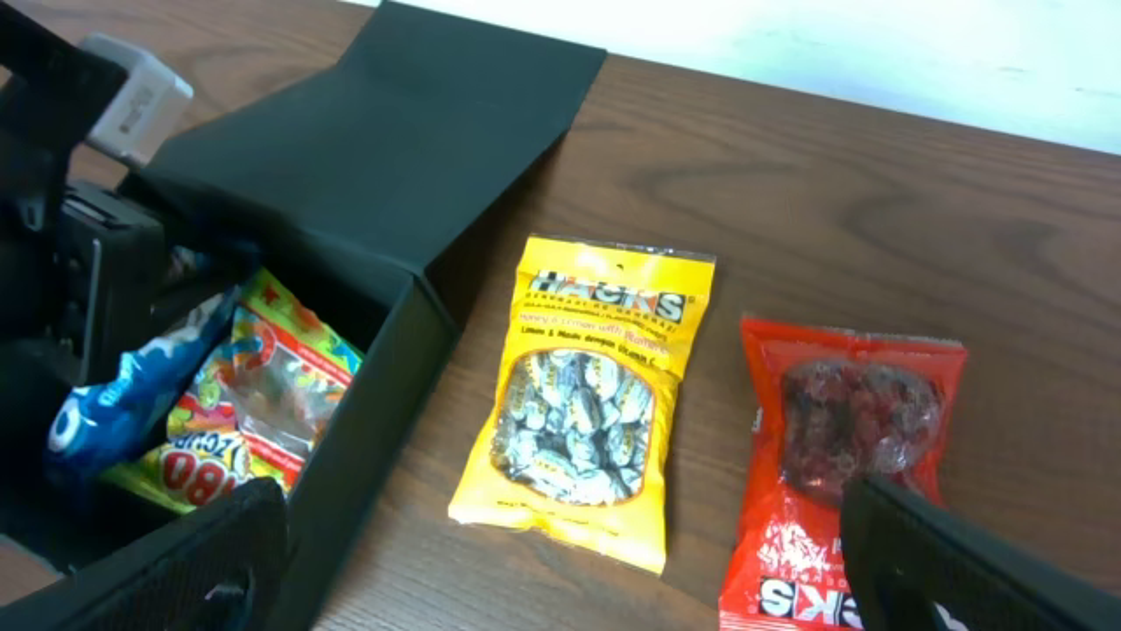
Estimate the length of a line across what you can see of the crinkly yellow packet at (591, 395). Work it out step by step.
Physical size ~ 16.8 cm
Endpoints: (555, 539), (631, 245)
Size in pixels = sqrt((631 - 555)**2 + (539 - 245)**2) = 304 px
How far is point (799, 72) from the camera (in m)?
0.417
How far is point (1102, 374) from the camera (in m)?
0.303
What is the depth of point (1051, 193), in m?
0.346
